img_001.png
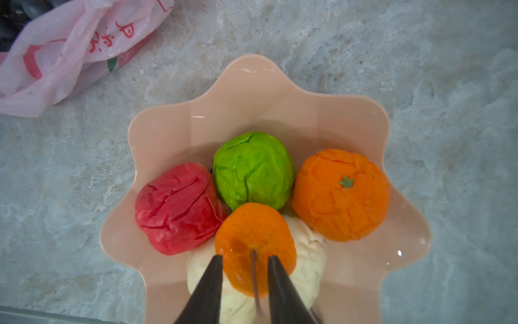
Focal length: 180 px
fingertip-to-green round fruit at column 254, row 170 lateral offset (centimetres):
right 0.8
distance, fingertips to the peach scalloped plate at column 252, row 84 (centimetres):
11.9
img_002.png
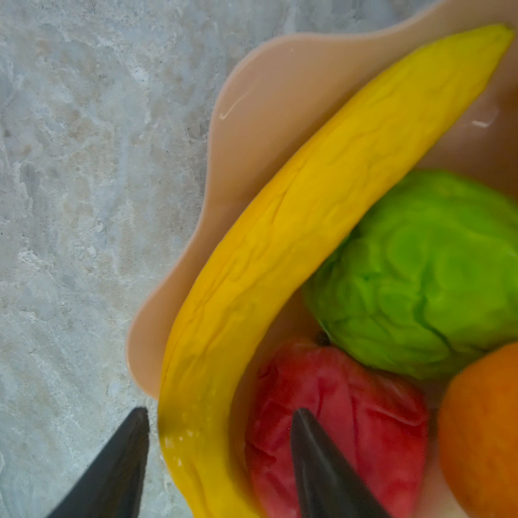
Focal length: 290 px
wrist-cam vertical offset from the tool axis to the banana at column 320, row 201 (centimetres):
up 6.6
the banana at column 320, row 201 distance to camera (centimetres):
7.6
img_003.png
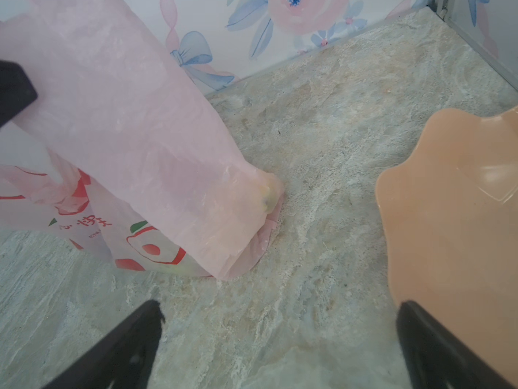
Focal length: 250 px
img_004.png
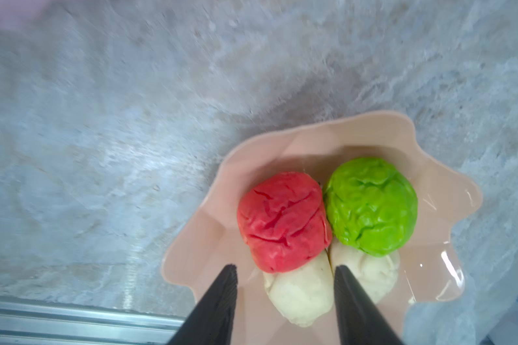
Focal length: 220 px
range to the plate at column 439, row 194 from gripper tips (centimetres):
15.7
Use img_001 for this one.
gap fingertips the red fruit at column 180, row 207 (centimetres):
6.6
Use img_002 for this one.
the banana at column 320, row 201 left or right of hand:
right
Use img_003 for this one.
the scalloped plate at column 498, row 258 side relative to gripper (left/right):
right
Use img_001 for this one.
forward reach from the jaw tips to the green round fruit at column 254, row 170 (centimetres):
5.3
